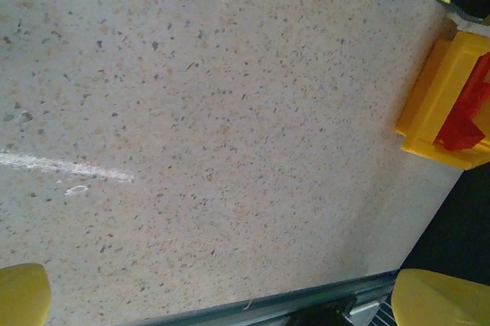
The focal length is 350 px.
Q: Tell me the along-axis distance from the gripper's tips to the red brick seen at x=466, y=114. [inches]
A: about 11.4 in
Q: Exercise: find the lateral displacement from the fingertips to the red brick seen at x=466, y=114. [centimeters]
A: right: 26.5 cm
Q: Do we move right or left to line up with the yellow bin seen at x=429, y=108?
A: right
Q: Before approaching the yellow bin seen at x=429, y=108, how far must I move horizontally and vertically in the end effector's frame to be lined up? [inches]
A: right: 8.0 in and down: 1.5 in
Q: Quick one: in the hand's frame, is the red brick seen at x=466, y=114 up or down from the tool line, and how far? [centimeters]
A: down: 5.5 cm
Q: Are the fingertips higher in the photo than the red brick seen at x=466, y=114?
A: no
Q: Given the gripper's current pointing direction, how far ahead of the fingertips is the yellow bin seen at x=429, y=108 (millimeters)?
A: about 258 mm
